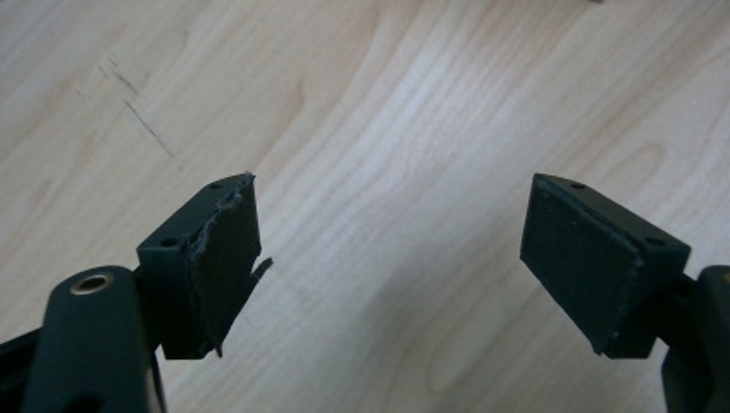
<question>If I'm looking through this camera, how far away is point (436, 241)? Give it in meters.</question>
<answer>Around 0.128 m.</answer>
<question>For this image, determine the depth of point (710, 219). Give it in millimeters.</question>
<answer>Around 105 mm.</answer>
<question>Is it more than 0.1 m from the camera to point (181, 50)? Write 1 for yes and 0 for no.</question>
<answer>1</answer>
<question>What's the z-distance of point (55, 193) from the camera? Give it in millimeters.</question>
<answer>Around 205 mm.</answer>
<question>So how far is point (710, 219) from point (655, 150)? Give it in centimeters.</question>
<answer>Around 2.5 cm.</answer>
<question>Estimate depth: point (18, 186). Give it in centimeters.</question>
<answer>Around 21.9 cm.</answer>
